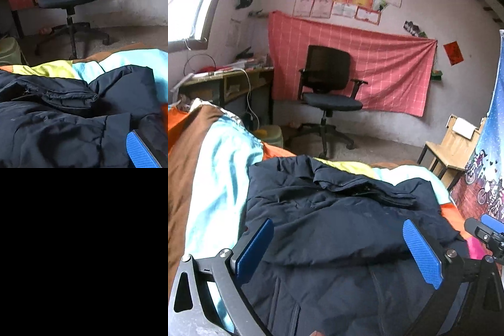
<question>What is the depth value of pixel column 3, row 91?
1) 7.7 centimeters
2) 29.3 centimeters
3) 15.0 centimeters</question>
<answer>2</answer>
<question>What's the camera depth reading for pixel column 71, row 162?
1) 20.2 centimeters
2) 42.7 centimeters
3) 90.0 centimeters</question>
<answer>1</answer>
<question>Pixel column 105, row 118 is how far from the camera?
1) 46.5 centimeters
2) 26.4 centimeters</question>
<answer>2</answer>
